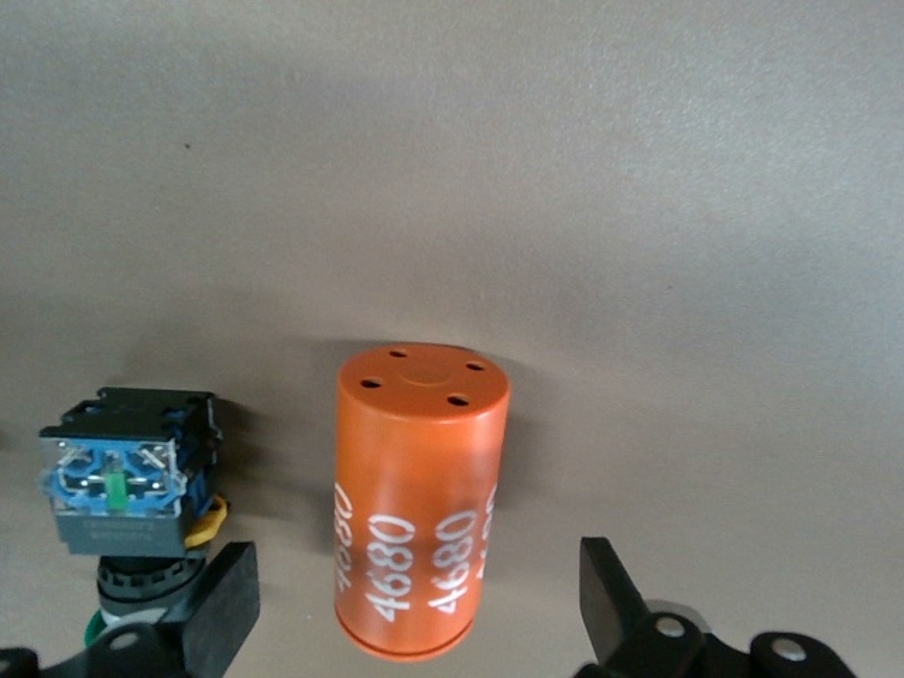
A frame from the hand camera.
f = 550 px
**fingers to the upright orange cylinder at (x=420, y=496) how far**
0.041 metres.

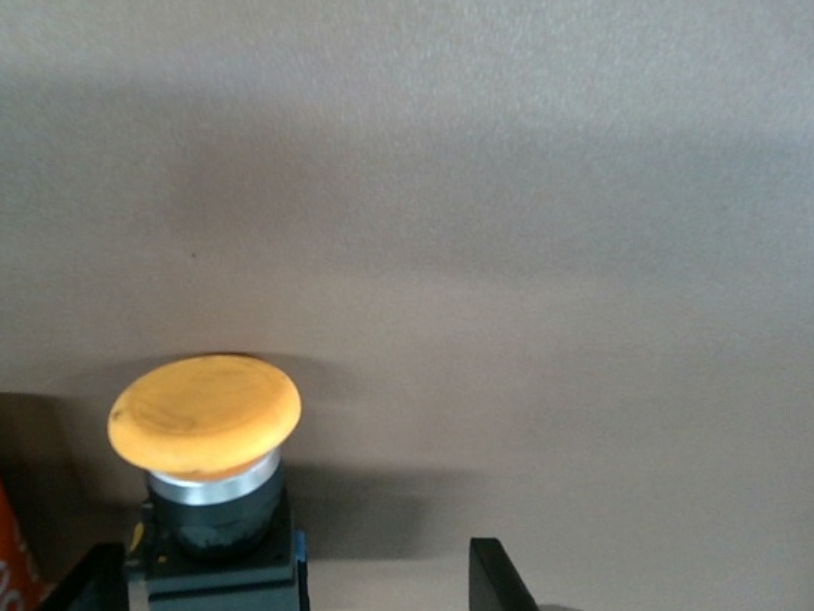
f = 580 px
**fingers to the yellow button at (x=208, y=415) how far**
0.068 metres.

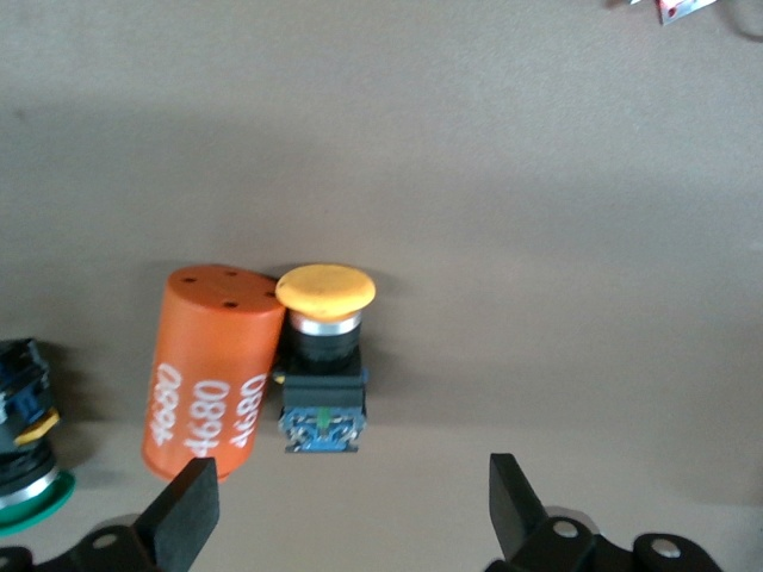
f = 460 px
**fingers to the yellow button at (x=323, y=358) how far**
0.044 metres.

